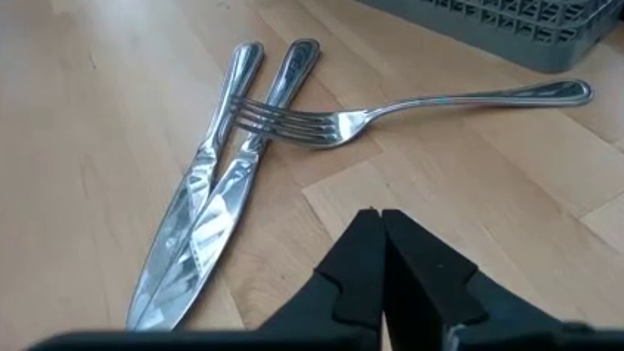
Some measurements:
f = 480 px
[INFO] more distant of the surface at (576, 78) / the surface at (521, 285): surface at (576, 78)
[INFO] more distant of the surface at (359, 59) / the surface at (430, 185): surface at (359, 59)
[INFO] more distant of the surface at (186, 25) / the surface at (372, 117): surface at (186, 25)
[INFO] 3D distance between the surface at (430, 185) and the surface at (372, 117) (inches): 2.1
